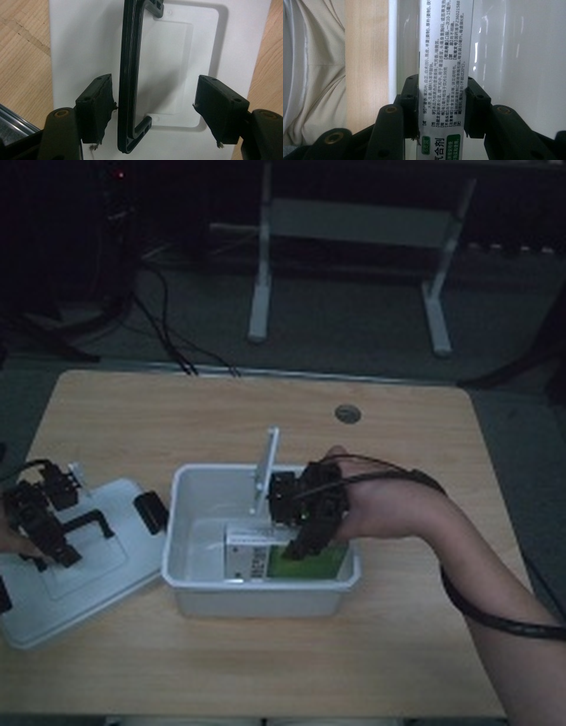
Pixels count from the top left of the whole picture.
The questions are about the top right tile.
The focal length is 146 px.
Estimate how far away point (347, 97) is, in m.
0.269
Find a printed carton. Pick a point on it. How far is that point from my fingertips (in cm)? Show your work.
Where the fingertips would meet: at (435, 88), depth ≈ 11.2 cm
Printed carton: at (444, 56), depth ≈ 8.2 cm
Ahead = object depth - fingertip depth = 8.2 - 11.2 = -3.0 cm
Right of the fingertips ≈ 0.3 cm
Down from the fingertips ≈ -1.9 cm
Distance = √(ahead² + right² + down²) = √((-3.0)² + 0.3² + (-1.9)²) = 3.6 cm
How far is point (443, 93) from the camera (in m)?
0.085
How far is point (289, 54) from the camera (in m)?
0.269
